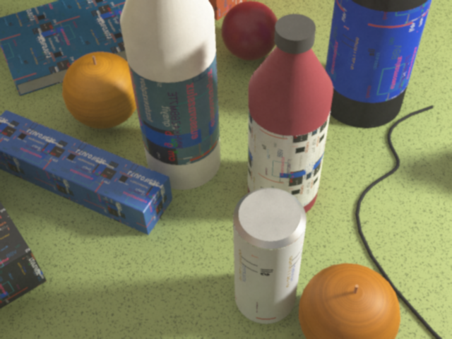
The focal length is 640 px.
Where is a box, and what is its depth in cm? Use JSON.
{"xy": [83, 173], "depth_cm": 61.1}
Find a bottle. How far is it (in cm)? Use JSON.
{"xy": [289, 114], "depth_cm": 50.4}
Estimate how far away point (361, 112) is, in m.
0.670
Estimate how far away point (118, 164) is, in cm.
61.6
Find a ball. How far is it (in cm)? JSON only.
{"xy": [249, 30], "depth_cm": 70.5}
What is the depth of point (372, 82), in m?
0.635
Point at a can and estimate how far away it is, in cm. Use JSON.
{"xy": [267, 253], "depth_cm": 45.7}
